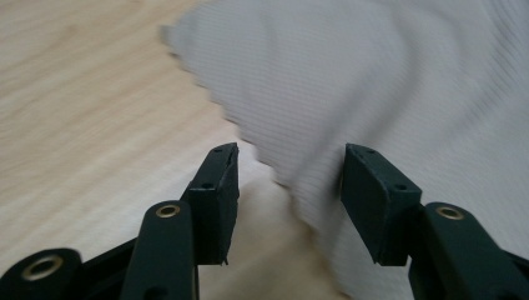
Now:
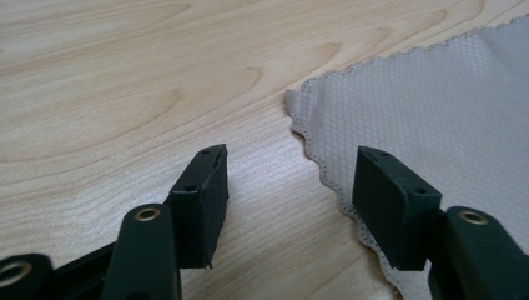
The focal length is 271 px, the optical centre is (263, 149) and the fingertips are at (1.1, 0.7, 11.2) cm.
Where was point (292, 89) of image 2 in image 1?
[169, 26]
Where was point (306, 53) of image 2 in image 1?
out of view
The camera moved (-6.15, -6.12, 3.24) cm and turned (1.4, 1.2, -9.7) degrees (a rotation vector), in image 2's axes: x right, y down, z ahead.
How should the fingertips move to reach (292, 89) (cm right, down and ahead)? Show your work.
Same point in image 1: (169, 26)
Lens distortion: small
Corrected for the turn = (169, 26) rotated by (-1.4, -1.2, 9.7) degrees = (185, 19)
Disparity in x = 185 − 292 = -107 px
Pixels from centre = 185 − 263 = -78 px
Depth = (focal length × move right − pixels from centre × move ahead) / disparity = (271 × (-6.15) − (-78) × 3.24) / (-107) = (-1666.65 − (-252.72)) / (-107) = -1413.93 / (-107) = 13.2 cm
Right of the camera = (x − centre x) × depth / focal length = (292 − 263) × 13.2 / 271 = 1.4 cm
Down from the camera = (y − centre y) × depth / focal length = (89 − 149) × 13.2 / 271 = -2.9 cm
Offset = (right, down, depth) − fingertips = (1.4, -2.9, 13.2) − (1.1, 0.7, 11.2) = (0.3, -3.6, 2.0) cm
Would closing now pinch that exact spot? no
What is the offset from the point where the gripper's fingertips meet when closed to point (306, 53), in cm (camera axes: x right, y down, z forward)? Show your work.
Same point in image 1: out of view, so can't triangulate
Estimated depth ≈ 14.9 cm
Right of the camera = (x − centre x) × depth / focal length = (306 − 263) × 14.9 / 271 = 2.4 cm
Down from the camera = (y − centre y) × depth / focal length = (53 − 149) × 14.9 / 271 = -5.3 cm
Offset = (right, down, depth) − fingertips = (2.4, -5.3, 14.9) − (1.1, 0.7, 11.2) = (1.3, -6.0, 3.7) cm
Would closing now pinch that exact spot? no
